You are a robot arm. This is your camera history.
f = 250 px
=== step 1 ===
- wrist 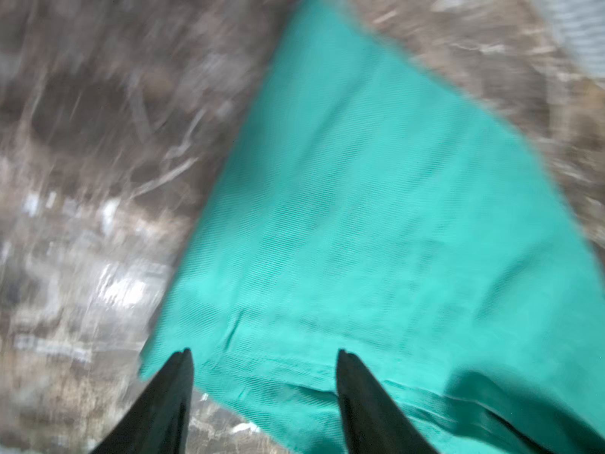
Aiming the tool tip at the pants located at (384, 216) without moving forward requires 0.088 m right and 0.004 m up.
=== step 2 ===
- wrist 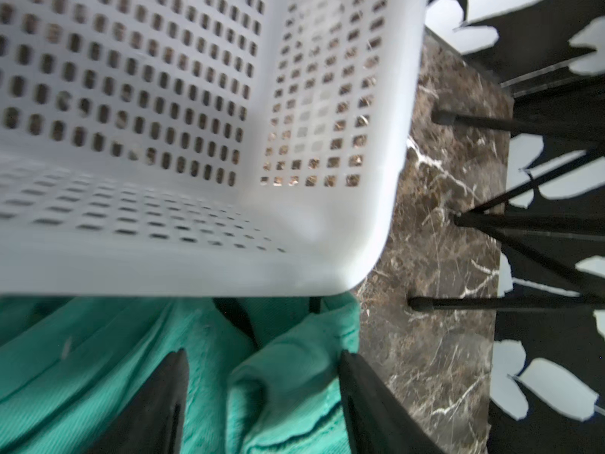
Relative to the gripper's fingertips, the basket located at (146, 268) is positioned 0.038 m left, 0.041 m up and 0.001 m forward.
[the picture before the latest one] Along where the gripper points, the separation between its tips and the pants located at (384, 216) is 0.112 m.
